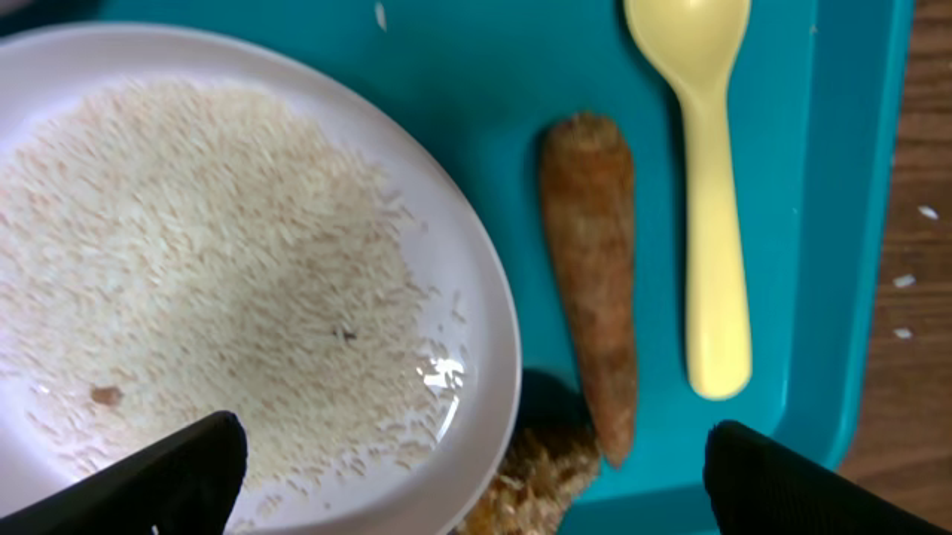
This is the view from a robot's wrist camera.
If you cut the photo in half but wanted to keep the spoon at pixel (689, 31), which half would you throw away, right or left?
left
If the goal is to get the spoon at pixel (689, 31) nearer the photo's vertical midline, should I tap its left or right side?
right
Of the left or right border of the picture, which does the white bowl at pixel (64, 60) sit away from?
right
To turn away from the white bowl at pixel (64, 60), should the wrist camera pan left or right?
right
